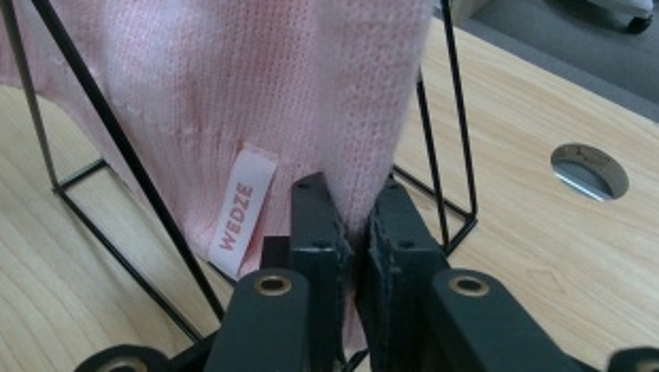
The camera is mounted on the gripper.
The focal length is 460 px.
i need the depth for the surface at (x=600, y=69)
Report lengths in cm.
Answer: roughly 140 centimetres
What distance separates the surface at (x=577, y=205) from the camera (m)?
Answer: roughly 0.29 metres
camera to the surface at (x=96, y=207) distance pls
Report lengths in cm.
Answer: roughly 26 centimetres
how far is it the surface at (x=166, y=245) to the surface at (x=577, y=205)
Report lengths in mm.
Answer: roughly 247 millimetres
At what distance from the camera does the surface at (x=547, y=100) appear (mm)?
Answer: roughly 356 millimetres
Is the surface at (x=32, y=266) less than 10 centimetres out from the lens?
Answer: nope
